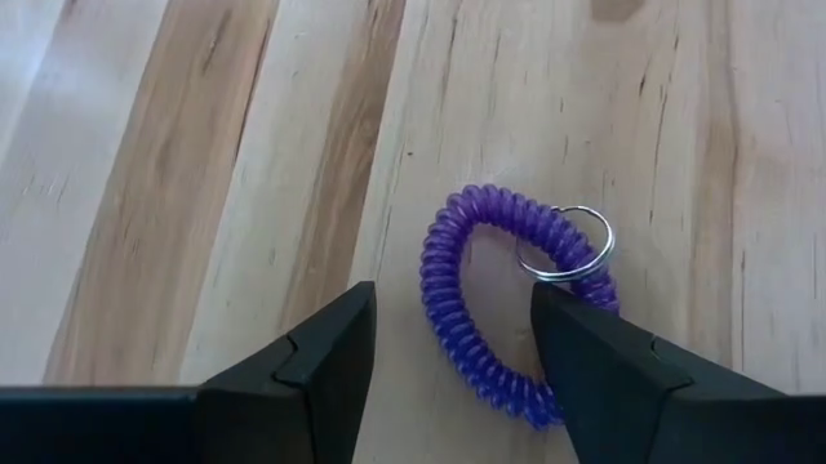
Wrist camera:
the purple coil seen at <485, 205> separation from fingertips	0.034 metres.
